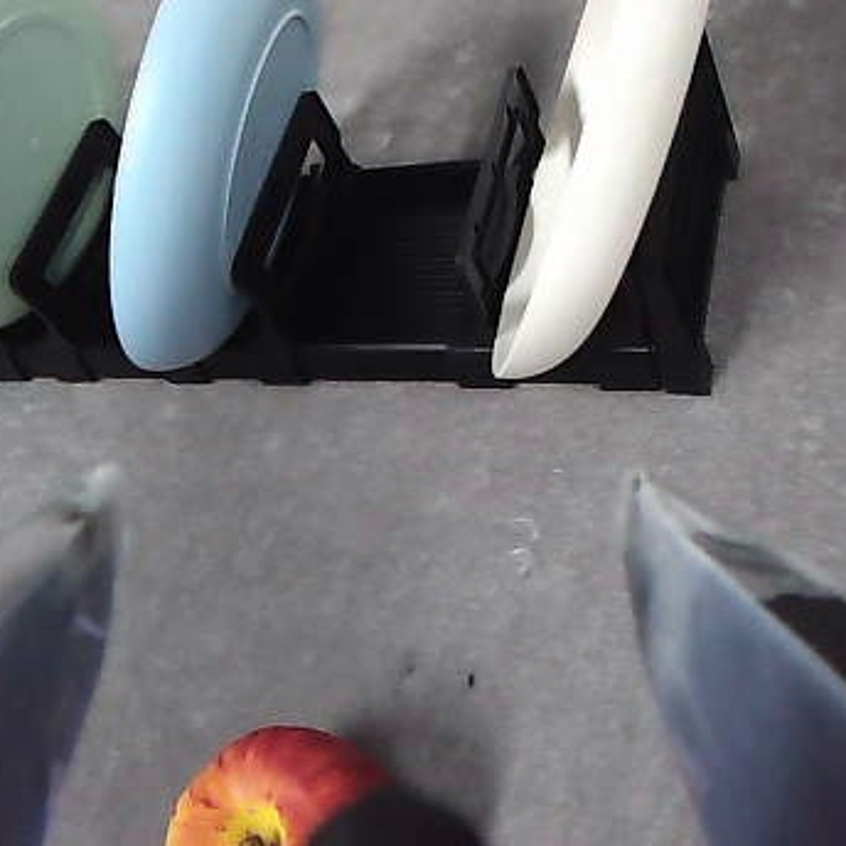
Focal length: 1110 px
From the wrist cam's viewpoint, getting the tool on the apple located at (274, 810) means going down.
The gripper's remaining advance to be level with the apple located at (274, 810) is 133 mm.
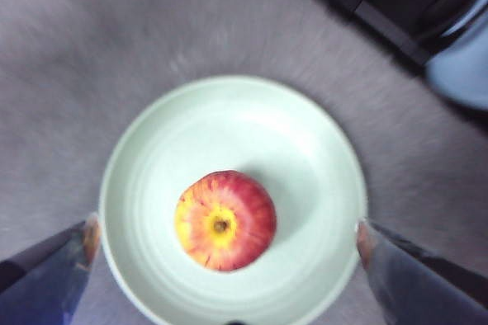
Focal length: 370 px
The gripper's remaining advance to be level with the apple located at (226, 219) is 88 mm.
